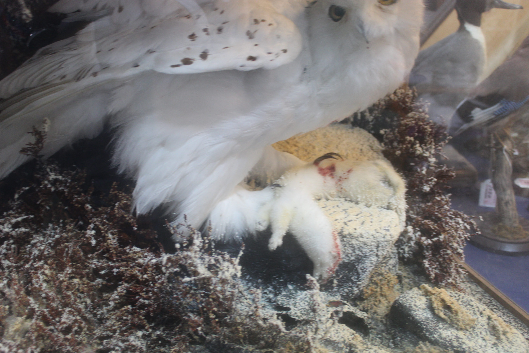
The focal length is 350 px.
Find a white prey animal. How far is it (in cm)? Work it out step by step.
Location: (327, 187)
Endpoints: (268, 243), (394, 170)
Apparent span = sqrt((394 - 268)^2 + (243 - 170)^2) = 146 px
Physical span ≈ 14.5 cm
Distance = focal length * physical span / apparent span = 350 * 14.5 / 146 = 34.8 cm
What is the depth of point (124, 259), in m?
0.31
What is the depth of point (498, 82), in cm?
33.3
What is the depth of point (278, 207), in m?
0.35
